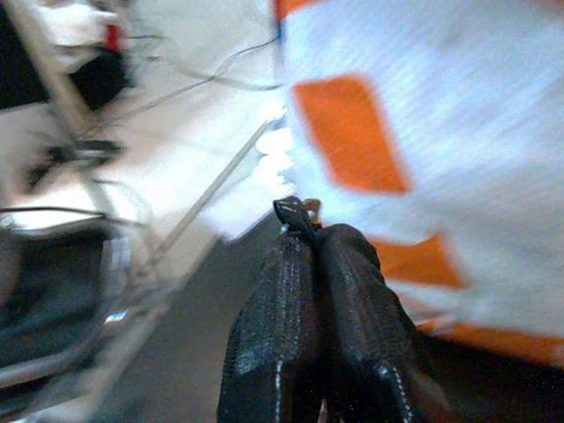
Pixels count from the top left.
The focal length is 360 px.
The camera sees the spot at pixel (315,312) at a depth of 6.6 centimetres.
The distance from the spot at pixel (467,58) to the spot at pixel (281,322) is 8.7 centimetres.
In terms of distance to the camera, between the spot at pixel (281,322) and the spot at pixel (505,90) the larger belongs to the spot at pixel (505,90).
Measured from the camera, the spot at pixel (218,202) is 32.0 centimetres away.
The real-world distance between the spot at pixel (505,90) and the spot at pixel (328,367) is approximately 8.6 centimetres.
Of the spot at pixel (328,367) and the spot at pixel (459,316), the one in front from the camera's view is the spot at pixel (328,367).
